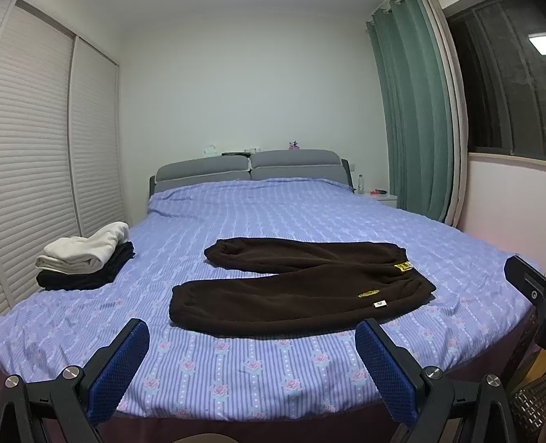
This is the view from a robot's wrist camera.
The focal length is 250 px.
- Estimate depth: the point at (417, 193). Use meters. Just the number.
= 2.0
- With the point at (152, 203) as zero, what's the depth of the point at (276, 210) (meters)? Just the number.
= -0.4
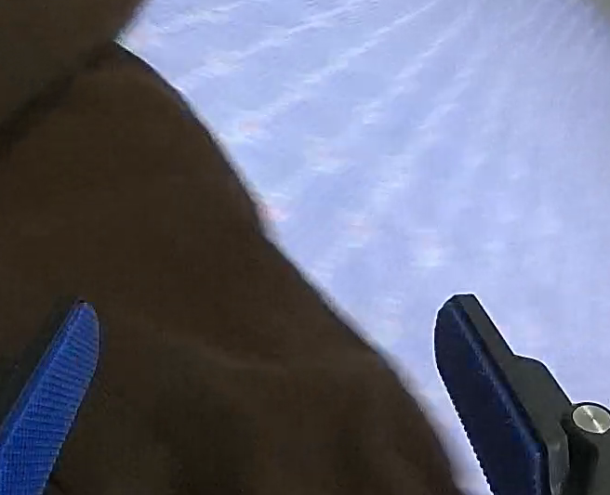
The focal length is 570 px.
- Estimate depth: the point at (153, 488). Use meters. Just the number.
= 0.2
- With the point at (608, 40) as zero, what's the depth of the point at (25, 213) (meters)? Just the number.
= -1.2
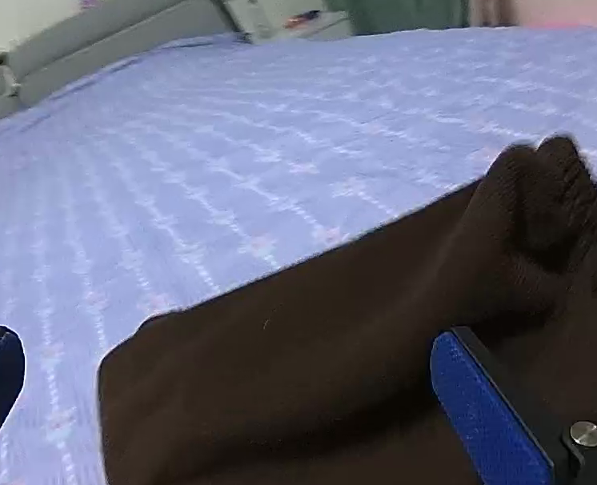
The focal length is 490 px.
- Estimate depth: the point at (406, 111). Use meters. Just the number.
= 0.6
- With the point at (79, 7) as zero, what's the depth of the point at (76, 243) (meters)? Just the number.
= -1.3
